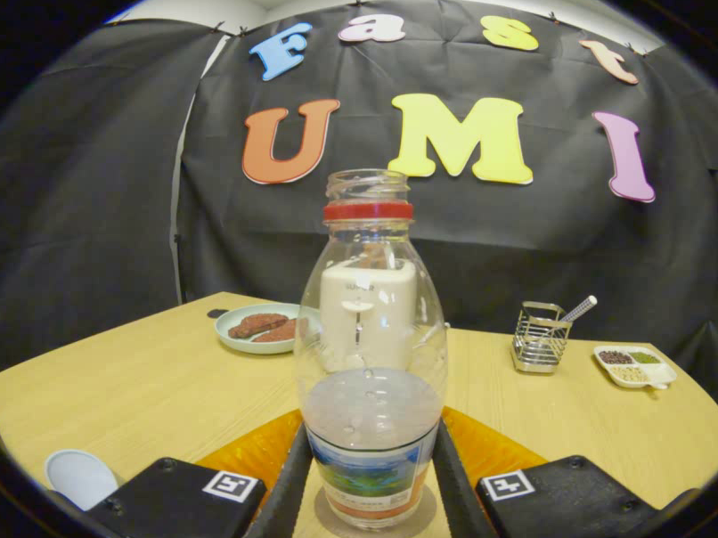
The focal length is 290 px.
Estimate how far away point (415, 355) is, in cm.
10.1
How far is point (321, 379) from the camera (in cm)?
10.1
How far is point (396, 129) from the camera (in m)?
0.62
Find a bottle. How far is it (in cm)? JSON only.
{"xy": [372, 325], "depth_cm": 9.6}
